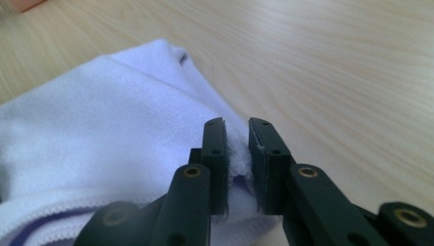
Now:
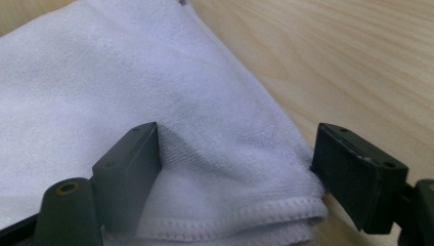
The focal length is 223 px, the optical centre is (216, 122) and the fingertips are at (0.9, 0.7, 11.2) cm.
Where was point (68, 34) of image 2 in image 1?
[97, 77]
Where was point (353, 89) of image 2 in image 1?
[317, 131]
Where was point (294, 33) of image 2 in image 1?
[273, 85]
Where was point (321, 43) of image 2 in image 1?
[294, 94]
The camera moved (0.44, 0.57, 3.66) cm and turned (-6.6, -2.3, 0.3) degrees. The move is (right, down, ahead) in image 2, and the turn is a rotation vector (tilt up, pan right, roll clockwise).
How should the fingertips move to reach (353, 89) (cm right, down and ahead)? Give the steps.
Match in image 1: (317, 131)
Lens distortion: small
Corrected for the turn = (317, 131) rotated by (6.6, 2.3, -0.3) degrees = (328, 105)
Disparity in x = 328 - 353 = -25 px
Pixels from centre = 328 - 216 = 112 px
Depth = (focal length * move right - pixels from centre * move ahead) / disparity = (223 * 0.44 - 112 * 3.66) / (-25) = (98.12 - 409.92) / (-25) = -311.8 / (-25) = 12.5 cm
Right of the camera = (x - centre x) * depth / focal length = (353 - 216) * 12.5 / 223 = 7.7 cm
Down from the camera = (y - centre y) * depth / focal length = (89 - 122) * 12.5 / 223 = -1.8 cm
From the fingertips = (right, down, depth) - fingertips = (7.7, -1.8, 12.5) - (0.9, 0.7, 11.2) = (6.8, -2.5, 1.3) cm
Between the fingers? no
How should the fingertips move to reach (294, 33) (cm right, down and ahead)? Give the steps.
Match in image 1: (273, 85)
Lens distortion: small
Corrected for the turn = (273, 85) rotated by (6.6, 2.3, -0.3) degrees = (284, 57)
Disparity in y = 57 - 33 = 24 px
Pixels from centre = 57 - 122 = -65 px
Depth = (focal length * move down - pixels from centre * move ahead) / disparity = (223 * 0.57 - (-65) * 3.66) / 24 = (127.11 - (-237.9)) / 24 = 365.01 / 24 = 15.2 cm
Right of the camera = (x - centre x) * depth / focal length = (294 - 216) * 15.2 / 223 = 5.3 cm
Down from the camera = (y - centre y) * depth / focal length = (33 - 122) * 15.2 / 223 = -6.1 cm
From the fingertips = (right, down, depth) - fingertips = (5.3, -6.1, 15.2) - (0.9, 0.7, 11.2) = (4.4, -6.8, 4.0) cm
Between the fingers? no
